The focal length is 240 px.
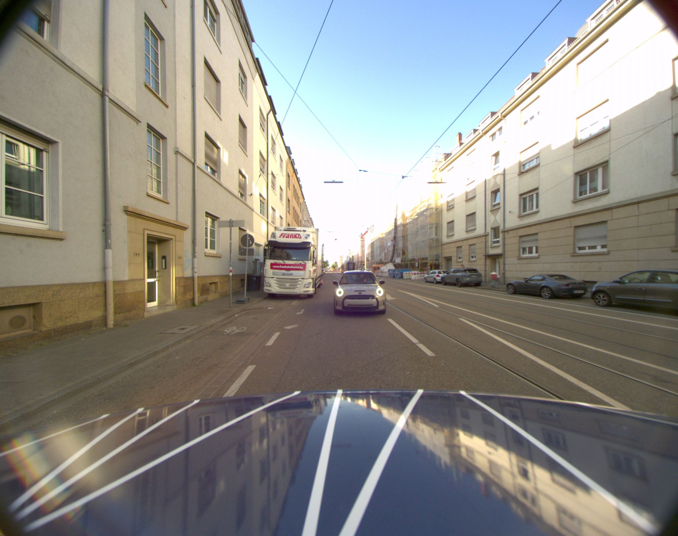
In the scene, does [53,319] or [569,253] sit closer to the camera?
[53,319]

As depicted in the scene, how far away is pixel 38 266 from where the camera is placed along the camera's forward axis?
4.31 metres

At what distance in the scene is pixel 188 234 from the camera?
8879 millimetres

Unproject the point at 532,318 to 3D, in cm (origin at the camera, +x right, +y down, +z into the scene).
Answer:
(619, 154, 768)

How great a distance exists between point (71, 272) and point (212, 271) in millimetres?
5798

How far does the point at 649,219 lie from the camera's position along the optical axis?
11.0 metres

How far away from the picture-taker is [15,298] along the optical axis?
3951 mm

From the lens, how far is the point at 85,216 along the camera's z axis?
5121 millimetres

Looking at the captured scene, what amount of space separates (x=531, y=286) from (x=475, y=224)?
1332 cm

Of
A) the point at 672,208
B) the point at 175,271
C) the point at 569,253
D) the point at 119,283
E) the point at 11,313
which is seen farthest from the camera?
the point at 569,253

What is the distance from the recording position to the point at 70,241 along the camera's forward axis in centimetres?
484

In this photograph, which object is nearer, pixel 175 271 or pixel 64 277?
pixel 64 277

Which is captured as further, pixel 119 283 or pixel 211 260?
pixel 211 260

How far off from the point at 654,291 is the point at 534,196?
11.7 meters

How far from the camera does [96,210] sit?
17.6 feet

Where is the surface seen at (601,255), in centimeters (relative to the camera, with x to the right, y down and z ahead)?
(1413, -84, 1290)

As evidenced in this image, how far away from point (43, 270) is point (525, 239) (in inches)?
950

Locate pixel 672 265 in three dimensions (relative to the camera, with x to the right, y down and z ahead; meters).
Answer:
(14.33, -0.22, 10.28)

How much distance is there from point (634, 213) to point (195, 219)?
20082 millimetres

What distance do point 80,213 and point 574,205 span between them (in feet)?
71.8

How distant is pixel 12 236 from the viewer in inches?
154

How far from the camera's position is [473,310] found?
925cm

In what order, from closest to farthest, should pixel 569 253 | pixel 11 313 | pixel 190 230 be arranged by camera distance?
1. pixel 11 313
2. pixel 190 230
3. pixel 569 253
